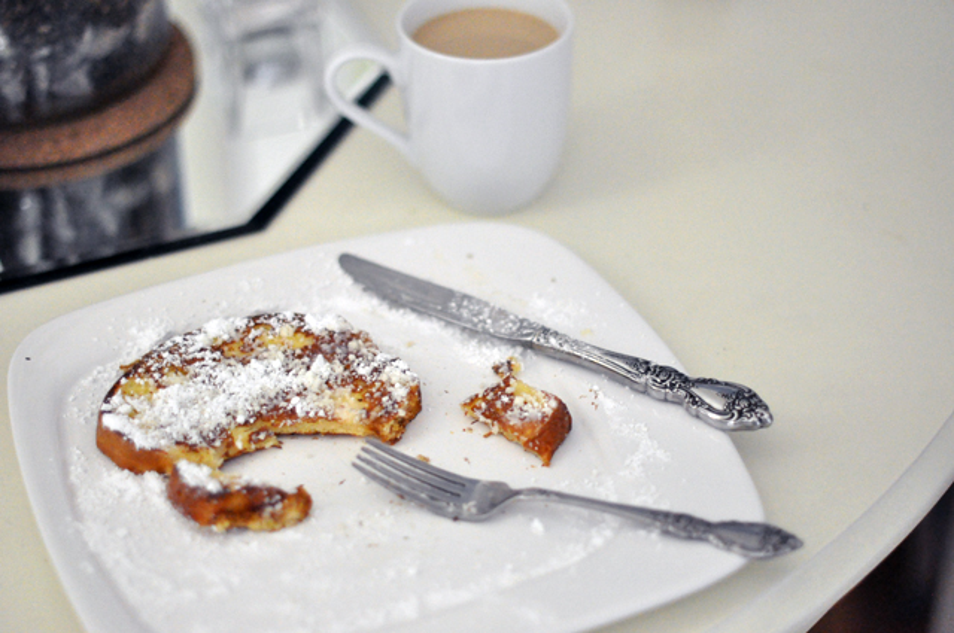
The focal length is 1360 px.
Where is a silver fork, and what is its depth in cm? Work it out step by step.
Pixel: (501, 493)
Opposite edges: (354, 462), (796, 547)
Apparent size = √((796 - 354)² + (547 - 462)²) = 450 px
Real size ≈ 18.1 cm
Depth = focal length · real size / apparent size = 1360 · 18.1 / 450 = 54.7 cm
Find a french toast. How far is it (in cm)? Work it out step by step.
Pixel: (252, 390)
Opposite edges: (100, 414), (407, 370)
Apparent size = √((407 - 100)² + (414 - 370)²) = 310 px
Real size ≈ 13.4 cm
Depth = focal length · real size / apparent size = 1360 · 13.4 / 310 = 58.8 cm
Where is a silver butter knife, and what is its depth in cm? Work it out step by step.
Pixel: (559, 346)
Opposite edges: (339, 262), (771, 420)
Apparent size = √((771 - 339)² + (420 - 262)²) = 460 px
Real size ≈ 20.6 cm
Depth = focal length · real size / apparent size = 1360 · 20.6 / 460 = 60.9 cm
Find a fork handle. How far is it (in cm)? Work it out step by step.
Pixel: (687, 525)
Opposite edges: (517, 492), (801, 545)
Apparent size = √((801 - 517)² + (545 - 492)²) = 289 px
Real size ≈ 11.1 cm
Depth = focal length · real size / apparent size = 1360 · 11.1 / 289 = 52.2 cm
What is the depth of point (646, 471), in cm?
56.4
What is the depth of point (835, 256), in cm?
70.3
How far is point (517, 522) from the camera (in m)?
0.545
